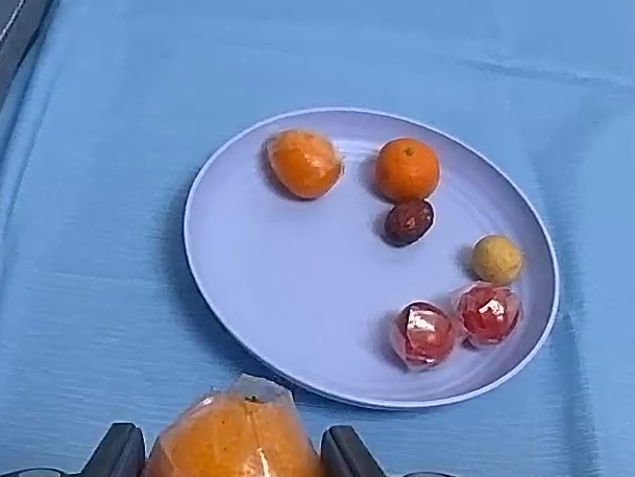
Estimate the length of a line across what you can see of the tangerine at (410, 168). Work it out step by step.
Actual size ≈ 3.7 cm
Edge pixels: (374, 174), (438, 164)
Apparent size = √((438 − 374)² + (174 − 164)²) = 65 px
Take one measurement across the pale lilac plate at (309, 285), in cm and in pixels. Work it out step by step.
Actual size ≈ 20.0 cm
Edge pixels: (186, 206), (556, 312)
Apparent size = √((556 − 186)² + (312 − 206)²) = 385 px
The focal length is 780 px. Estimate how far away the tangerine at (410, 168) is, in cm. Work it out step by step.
Distance = focal length × actual size / apparent size = 780 × 3.7 / 65 = 44.4 cm
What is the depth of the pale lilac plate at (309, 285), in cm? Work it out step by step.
Distance = focal length × actual size / apparent size = 780 × 20.0 / 385 = 40.5 cm
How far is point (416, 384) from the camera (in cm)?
36.1
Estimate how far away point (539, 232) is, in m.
0.406
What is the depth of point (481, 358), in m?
0.369
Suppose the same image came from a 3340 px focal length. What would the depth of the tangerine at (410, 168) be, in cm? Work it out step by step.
Distance = focal length × actual size / apparent size = 3340 × 3.7 / 65 = 190.1 cm
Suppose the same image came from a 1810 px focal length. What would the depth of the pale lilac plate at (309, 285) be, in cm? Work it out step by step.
Distance = focal length × actual size / apparent size = 1810 × 20.0 / 385 = 94.0 cm
